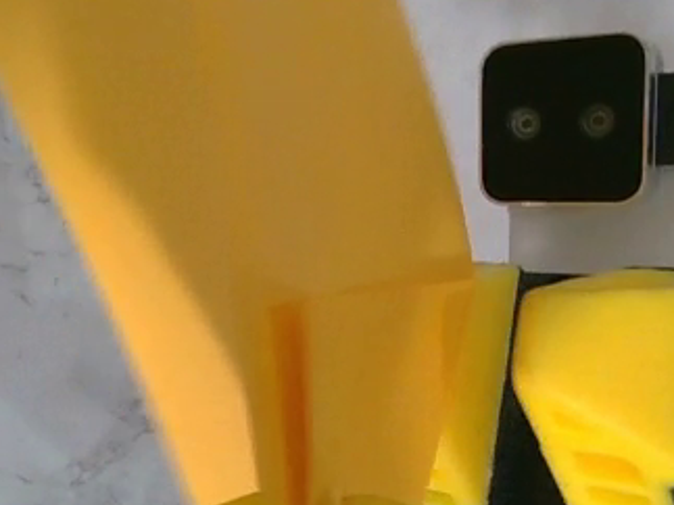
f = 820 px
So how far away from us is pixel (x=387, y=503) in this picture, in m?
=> About 0.086 m.
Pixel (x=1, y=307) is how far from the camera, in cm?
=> Looks like 30.6 cm.
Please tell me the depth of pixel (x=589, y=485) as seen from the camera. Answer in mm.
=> Approximately 138 mm.
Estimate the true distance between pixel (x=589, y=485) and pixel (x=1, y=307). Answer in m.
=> Approximately 0.240 m.
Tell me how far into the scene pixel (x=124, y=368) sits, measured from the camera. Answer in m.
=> 0.391 m from the camera.
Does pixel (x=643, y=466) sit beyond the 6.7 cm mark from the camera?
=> yes
